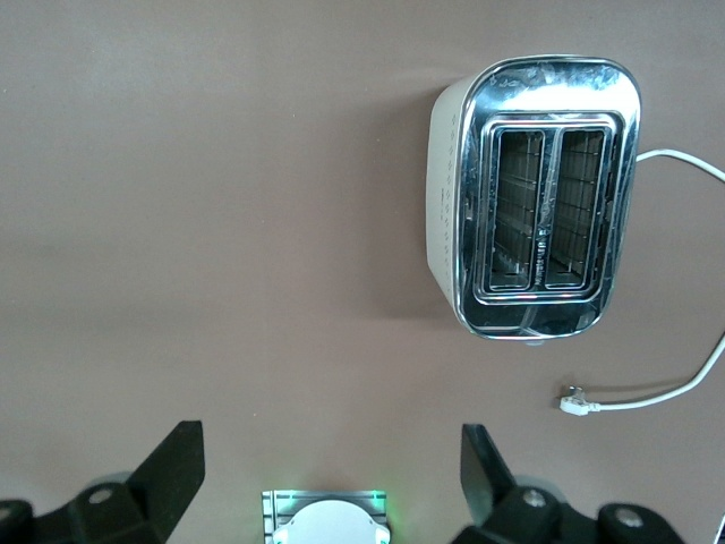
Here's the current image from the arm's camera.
Seen from the camera, the spot at pixel <133, 285> lies at a depth of 57.6cm.
Seen from the camera, the spot at pixel <623, 343> lies at a depth of 62.7cm.
The z-distance from the camera to the spot at pixel <489, 314> is 41.0cm.
Between the spot at pixel <220, 19> and the spot at pixel <636, 224>, the one more in the foreground is the spot at pixel <220, 19>.
As the crow flies, the spot at pixel <220, 19> to the spot at pixel <133, 285> is 34.4cm.
The distance of the spot at pixel <489, 314> from the spot at pixel <623, 343> is about 34.1cm.
Measured in 3D, the distance from the spot at pixel <109, 397> to the spot at pixel <636, 224> is 76.8cm.
The depth at the spot at pixel <109, 397> is 62.7cm.
